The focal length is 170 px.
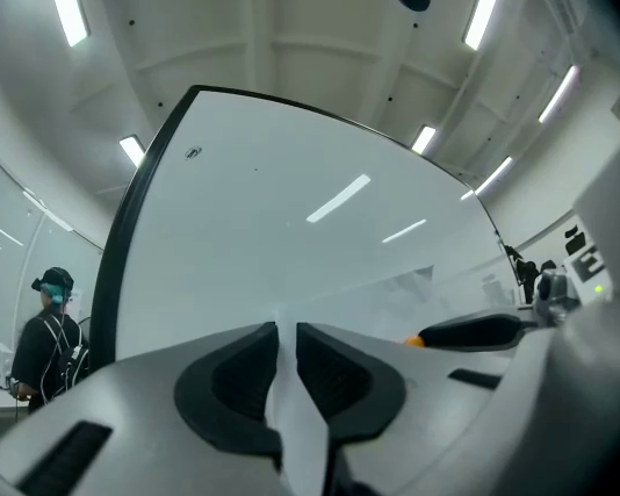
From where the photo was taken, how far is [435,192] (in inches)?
14.14

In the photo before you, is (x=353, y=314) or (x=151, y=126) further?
(x=151, y=126)

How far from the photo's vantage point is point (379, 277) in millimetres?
162

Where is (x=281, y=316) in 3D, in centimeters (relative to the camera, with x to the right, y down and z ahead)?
(-2.1, 5.2, 12.7)

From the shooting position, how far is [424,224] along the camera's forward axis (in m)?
0.261

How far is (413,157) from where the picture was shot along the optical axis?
416mm

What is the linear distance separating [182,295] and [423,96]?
11.456ft

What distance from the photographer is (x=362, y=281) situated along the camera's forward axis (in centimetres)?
15.6

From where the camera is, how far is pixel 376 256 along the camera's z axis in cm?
17.8

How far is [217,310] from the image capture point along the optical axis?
103mm

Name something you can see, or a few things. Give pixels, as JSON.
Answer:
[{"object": "magnet", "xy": [413, 343]}]

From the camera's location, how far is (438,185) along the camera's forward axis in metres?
0.395

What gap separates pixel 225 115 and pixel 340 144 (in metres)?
0.189

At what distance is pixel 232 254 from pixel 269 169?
4.29 inches

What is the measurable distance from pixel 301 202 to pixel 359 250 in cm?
7.6

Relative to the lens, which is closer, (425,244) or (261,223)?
(261,223)

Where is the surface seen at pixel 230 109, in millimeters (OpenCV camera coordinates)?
(-117, -213, 205)

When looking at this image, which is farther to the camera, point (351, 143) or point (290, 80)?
point (290, 80)
